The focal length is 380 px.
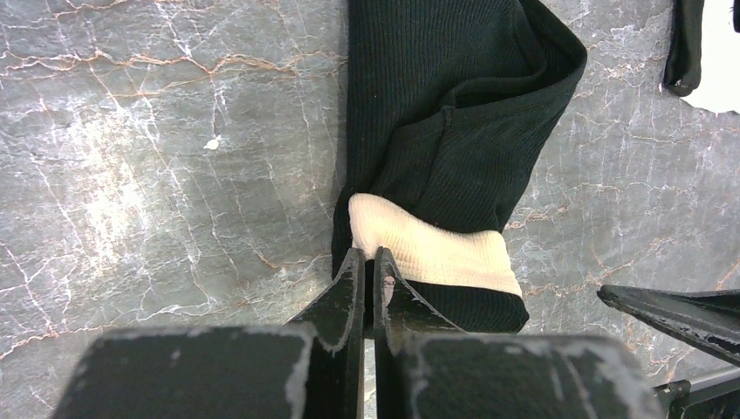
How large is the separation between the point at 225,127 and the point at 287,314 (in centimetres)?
8.2

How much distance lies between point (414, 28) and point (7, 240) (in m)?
0.16

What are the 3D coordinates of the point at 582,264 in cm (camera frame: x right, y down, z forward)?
(13.2, 3.4, 23.9)

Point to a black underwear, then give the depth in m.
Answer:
(454,131), 0.150 m

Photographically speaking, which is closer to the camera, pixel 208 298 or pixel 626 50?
pixel 208 298

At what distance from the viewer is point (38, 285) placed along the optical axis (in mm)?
125

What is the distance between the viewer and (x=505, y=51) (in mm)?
169

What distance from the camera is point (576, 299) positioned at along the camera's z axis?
0.24 m

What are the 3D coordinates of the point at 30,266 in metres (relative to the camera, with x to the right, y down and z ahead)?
(-0.114, 0.018, 0.123)

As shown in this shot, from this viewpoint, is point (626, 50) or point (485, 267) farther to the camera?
point (626, 50)

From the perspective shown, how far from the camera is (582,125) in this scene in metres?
0.22

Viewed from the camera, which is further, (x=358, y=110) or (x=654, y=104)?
(x=654, y=104)

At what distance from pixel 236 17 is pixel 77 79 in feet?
0.18

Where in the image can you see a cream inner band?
(432,253)

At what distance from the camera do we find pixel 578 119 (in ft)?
0.70

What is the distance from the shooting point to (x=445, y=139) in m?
0.15

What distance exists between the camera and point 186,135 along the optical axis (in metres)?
0.14

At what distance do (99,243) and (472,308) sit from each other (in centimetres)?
13.7

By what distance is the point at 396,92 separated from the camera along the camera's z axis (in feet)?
0.48
